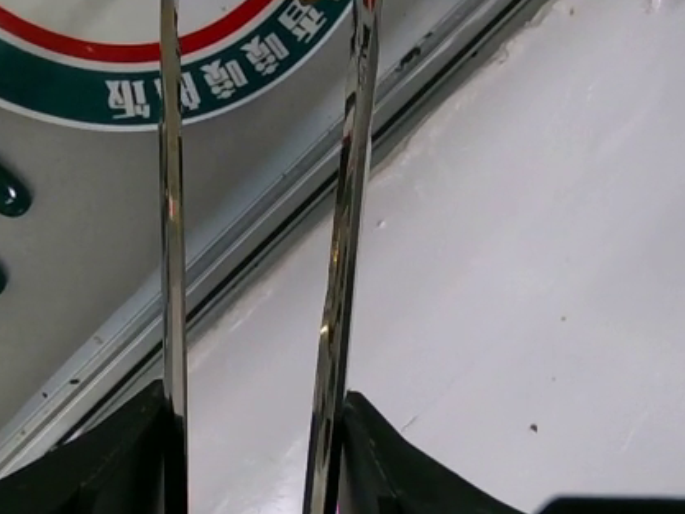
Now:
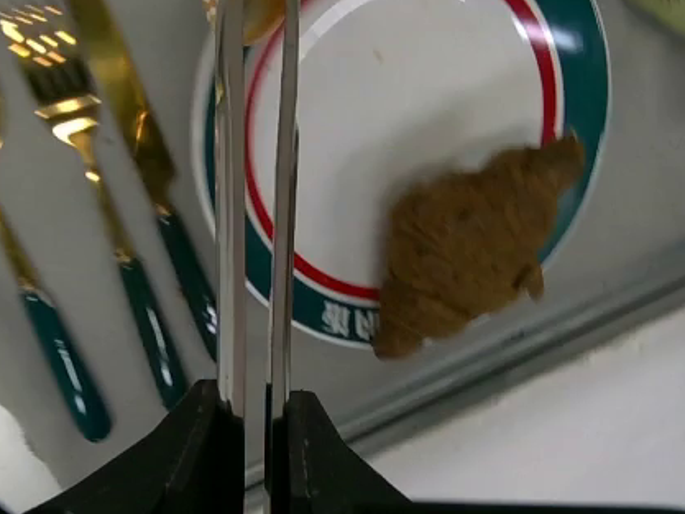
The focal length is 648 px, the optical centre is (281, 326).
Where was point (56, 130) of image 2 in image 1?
out of view
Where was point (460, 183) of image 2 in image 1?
out of view
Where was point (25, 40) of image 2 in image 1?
out of view
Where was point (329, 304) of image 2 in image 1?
[112, 82]
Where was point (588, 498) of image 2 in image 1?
[563, 228]
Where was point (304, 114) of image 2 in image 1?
out of view
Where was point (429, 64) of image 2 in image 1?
out of view
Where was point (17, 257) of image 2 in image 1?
out of view
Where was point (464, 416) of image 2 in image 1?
[372, 178]
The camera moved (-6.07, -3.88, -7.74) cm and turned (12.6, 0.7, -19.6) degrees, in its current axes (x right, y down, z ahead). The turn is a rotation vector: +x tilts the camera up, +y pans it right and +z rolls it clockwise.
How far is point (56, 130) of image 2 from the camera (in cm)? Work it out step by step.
Same point in image 1: out of view, so can't triangulate
Estimated depth ~ 26.4 cm
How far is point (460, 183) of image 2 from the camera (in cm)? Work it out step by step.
Same point in image 1: out of view, so can't triangulate
Estimated depth ~ 27.7 cm
